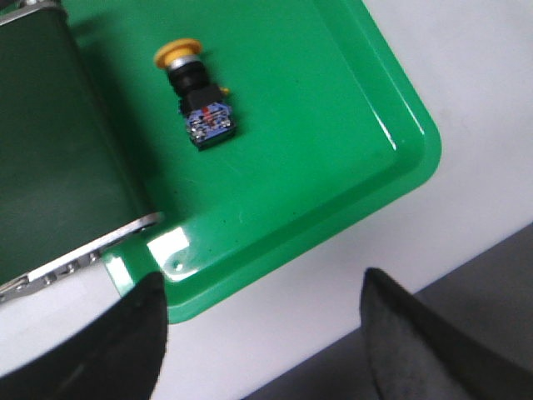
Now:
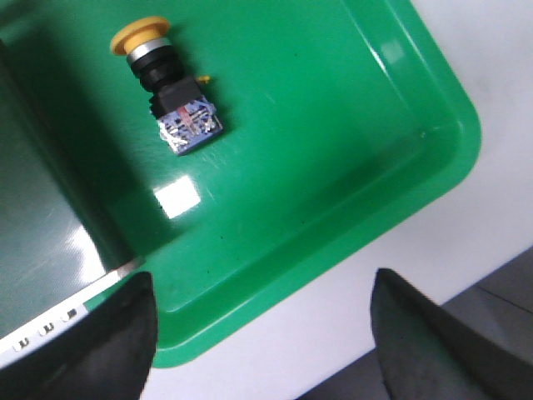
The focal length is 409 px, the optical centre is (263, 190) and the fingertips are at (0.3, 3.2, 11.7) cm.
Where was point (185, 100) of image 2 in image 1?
[208, 102]
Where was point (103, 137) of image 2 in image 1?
[137, 130]
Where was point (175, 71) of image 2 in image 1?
[203, 80]
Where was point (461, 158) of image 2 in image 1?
[425, 163]
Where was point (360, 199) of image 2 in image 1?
[343, 195]
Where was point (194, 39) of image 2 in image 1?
[220, 62]
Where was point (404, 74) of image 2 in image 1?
[383, 103]
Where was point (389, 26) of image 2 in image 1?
[375, 67]
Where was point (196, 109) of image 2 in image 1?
[216, 109]
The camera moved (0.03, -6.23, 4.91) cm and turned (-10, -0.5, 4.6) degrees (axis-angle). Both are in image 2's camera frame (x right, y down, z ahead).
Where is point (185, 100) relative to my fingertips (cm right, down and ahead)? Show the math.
Same point in image 1: (208, 102)
Lens distortion: small
With the camera's turn undone = (208, 102) rotated by (10, 0.5, -4.6) degrees = (199, 29)
Parallax in y = 29 - 100 = -71 px
Pixels from centre = 29 - 190 = -161 px
Depth = (focal length * move down - pixels from centre * move ahead) / parallax = (409 * (-6.23) - (-161) * 4.91) / (-71) = (-2548.07 - (-790.51)) / (-71) = -1757.56 / (-71) = 24.8 cm
Right of the camera = (x - centre x) * depth / focal length = (185 - 263) * 24.8 / 409 = -4.7 cm
Down from the camera = (y - centre y) * depth / focal length = (100 - 190) * 24.8 / 409 = -5.5 cm
From the fingertips = (right, down, depth) - fingertips = (-4.7, -5.5, 24.8) - (0.3, 3.2, 11.7) = (-5.0, -8.7, 13.1) cm
Would closing now pinch that exact spot? no
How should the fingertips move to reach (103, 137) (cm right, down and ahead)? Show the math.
Same point in image 1: (137, 130)
Lens distortion: small
With the camera's turn undone = (137, 130) rotated by (10, 0.5, -4.6) degrees = (128, 66)
Parallax in y = 66 - 137 = -71 px
Pixels from centre = 66 - 190 = -124 px
Depth = (focal length * move down - pixels from centre * move ahead) / parallax = (409 * (-6.23) - (-124) * 4.91) / (-71) = (-2548.07 - (-608.84)) / (-71) = -1939.23 / (-71) = 27.3 cm
Right of the camera = (x - centre x) * depth / focal length = (103 - 263) * 27.3 / 409 = -10.7 cm
Down from the camera = (y - centre y) * depth / focal length = (137 - 190) * 27.3 / 409 = -3.5 cm
From the fingertips = (right, down, depth) - fingertips = (-10.7, -3.5, 27.3) - (0.3, 3.2, 11.7) = (-11.0, -6.7, 15.6) cm
Would closing now pinch that exact spot? no
